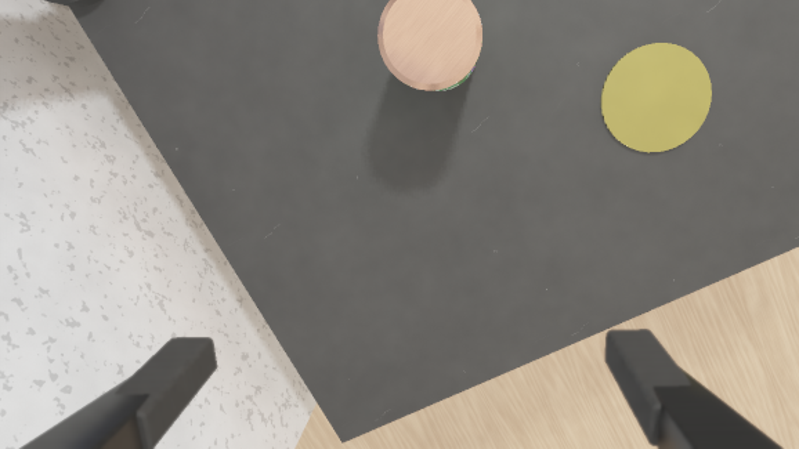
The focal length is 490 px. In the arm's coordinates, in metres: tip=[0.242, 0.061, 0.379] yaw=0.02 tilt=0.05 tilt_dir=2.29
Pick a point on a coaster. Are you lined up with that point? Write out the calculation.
Coaster: at (655, 97)
Spot straight below the gripper: (452, 152)
Gap right in the image ≈ 0.176 m
Gap up in the image ≈ 0.043 m
Image right, in the arm's axes = (cos(yaw), sin(yaw)) = (cos(0.02), sin(0.02)) = (1.000, 0.020)
Image up, in the arm's axes = (-sin(yaw), cos(yaw)) = (-0.020, 1.000)
Move = gap right × image right + gap up × image up = 0.176 × (1.000, 0.020) + 0.043 × (-0.020, 1.000) = (0.175, 0.047) m
Target = tip + move = (0.242, 0.061) + (0.175, 0.047) = (0.417, 0.108) m
Distance to move = √(0.175² + 0.047²) = 0.181 m
Lined up (within 0.02 m)? 0.181 ≥ 0.02, so no
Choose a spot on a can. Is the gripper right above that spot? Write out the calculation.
Can: at (430, 36)
Spot straight below the gripper: (452, 152)
Gap right in the image ≈ -0.007 m
Gap up in the image ≈ 0.087 m
Image right, in the arm's axes = (cos(yaw), sin(yaw)) = (cos(0.02), sin(0.02)) = (1.000, 0.020)
Image up, in the arm's axes = (-sin(yaw), cos(yaw)) = (-0.020, 1.000)
Move = gap right × image right + gap up × image up = -0.007 × (1.000, 0.020) + 0.087 × (-0.020, 1.000) = (-0.009, 0.087) m
Target = tip + move = (0.242, 0.061) + (-0.009, 0.087) = (0.233, 0.148) m
Distance to move = √((-0.009)² + 0.087²) = 0.087 m
Lined up (within 0.02 m)? 0.087 ≥ 0.02, so no
